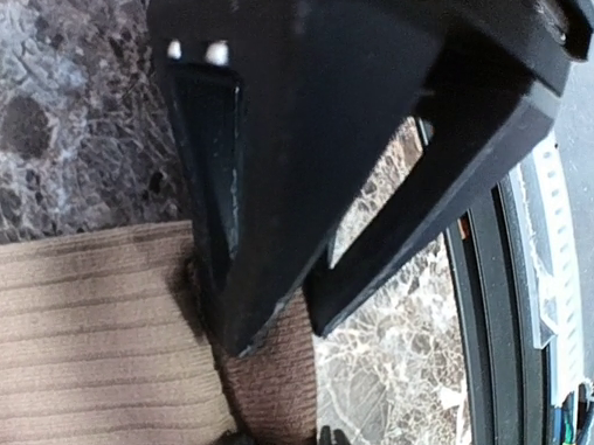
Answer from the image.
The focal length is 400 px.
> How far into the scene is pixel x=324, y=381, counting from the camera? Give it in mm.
Looks like 113 millimeters.
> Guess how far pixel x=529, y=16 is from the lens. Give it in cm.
Its depth is about 5.1 centimeters.
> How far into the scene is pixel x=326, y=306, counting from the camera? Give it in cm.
Estimated at 9.6 centimeters.
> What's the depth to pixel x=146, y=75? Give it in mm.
Approximately 95 millimeters.
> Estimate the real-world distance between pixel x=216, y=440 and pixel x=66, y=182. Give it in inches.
2.9 inches
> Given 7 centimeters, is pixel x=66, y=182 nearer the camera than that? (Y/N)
N
